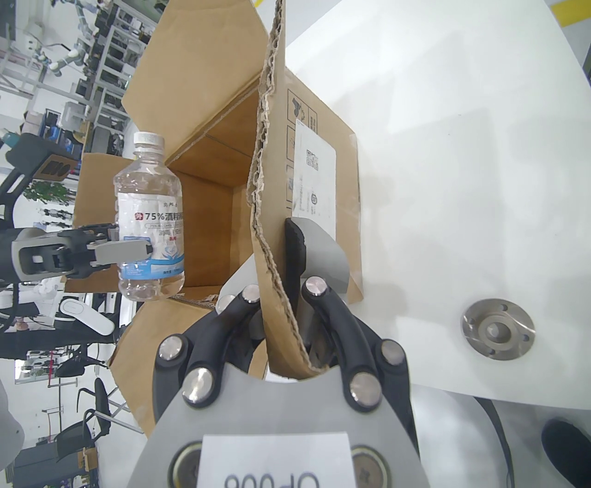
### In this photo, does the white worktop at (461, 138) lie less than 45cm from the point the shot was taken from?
Yep

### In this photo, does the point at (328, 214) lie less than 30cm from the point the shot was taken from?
Yep

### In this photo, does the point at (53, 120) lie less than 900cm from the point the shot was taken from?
Yep

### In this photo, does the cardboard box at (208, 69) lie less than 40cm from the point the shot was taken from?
Yep

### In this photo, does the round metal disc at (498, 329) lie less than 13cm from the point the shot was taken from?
Nope

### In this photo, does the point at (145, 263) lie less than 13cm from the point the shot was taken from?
Nope

